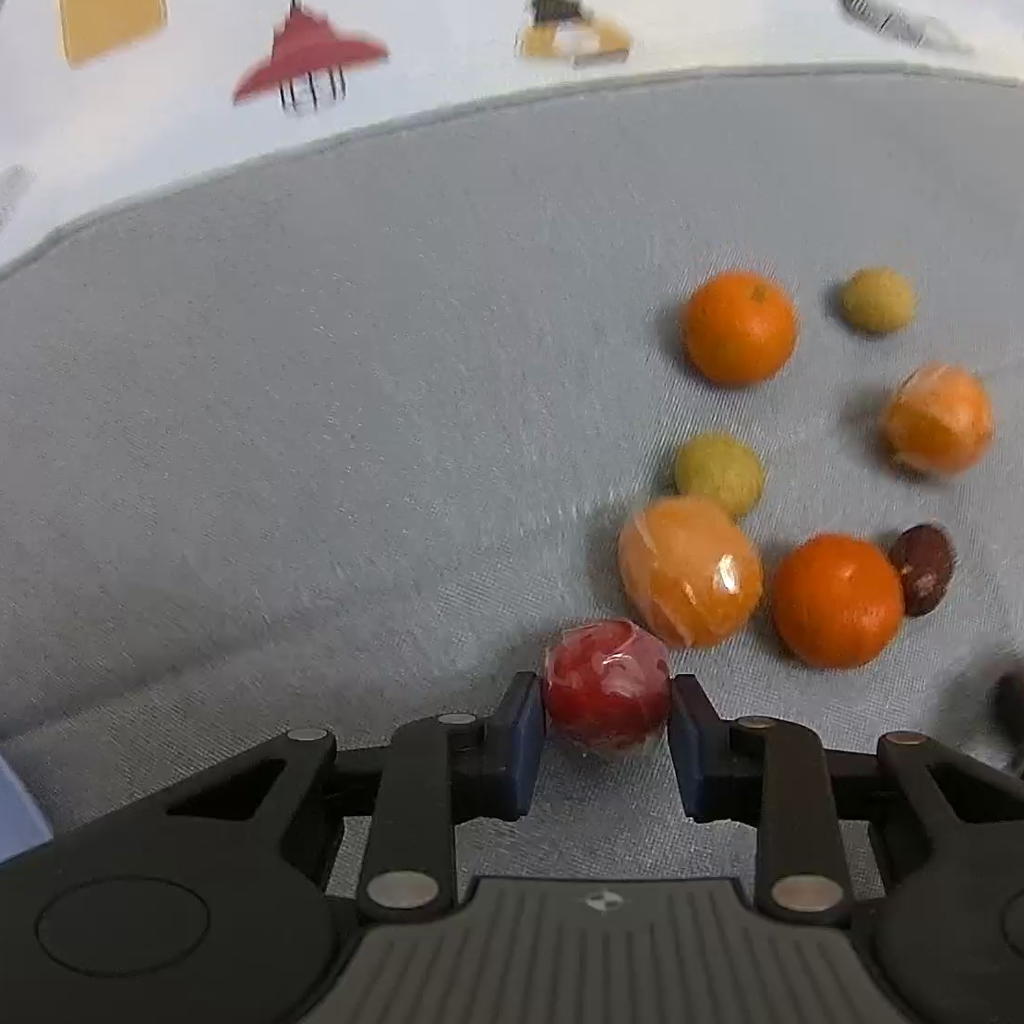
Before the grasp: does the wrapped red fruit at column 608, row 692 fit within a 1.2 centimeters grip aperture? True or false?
False.

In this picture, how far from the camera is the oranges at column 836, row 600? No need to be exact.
About 17 centimeters from the camera.

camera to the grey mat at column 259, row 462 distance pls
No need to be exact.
Roughly 18 centimeters from the viewpoint.

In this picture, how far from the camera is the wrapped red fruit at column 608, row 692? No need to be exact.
Depth: 13 centimeters.

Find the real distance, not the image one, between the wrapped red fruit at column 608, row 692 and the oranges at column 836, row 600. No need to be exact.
Best guess: 7 centimeters.

